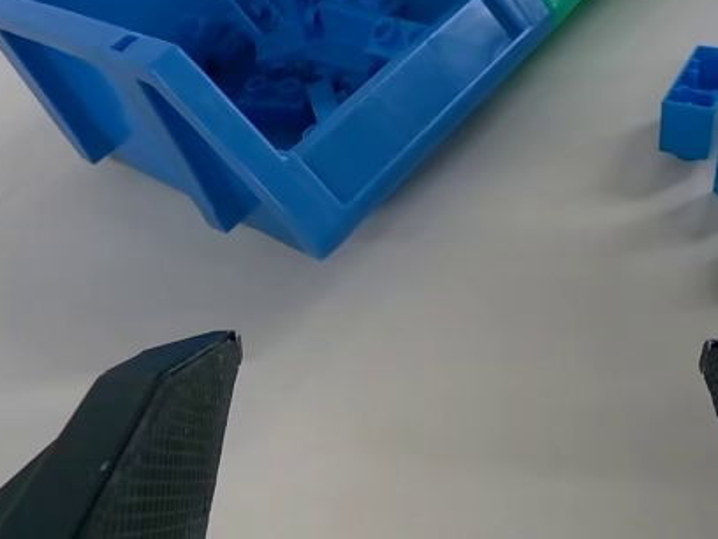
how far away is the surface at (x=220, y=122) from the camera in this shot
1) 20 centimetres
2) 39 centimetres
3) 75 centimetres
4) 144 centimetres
1) 20 centimetres
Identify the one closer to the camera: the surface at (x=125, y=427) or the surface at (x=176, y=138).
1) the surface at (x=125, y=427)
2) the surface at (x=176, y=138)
1) the surface at (x=125, y=427)
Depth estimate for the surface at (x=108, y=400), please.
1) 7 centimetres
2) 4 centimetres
1) 7 centimetres
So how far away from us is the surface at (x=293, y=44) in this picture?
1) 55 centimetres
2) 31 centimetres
2) 31 centimetres
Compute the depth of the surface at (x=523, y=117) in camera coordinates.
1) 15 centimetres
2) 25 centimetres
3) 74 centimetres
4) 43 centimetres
2) 25 centimetres
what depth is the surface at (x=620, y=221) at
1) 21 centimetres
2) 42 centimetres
1) 21 centimetres
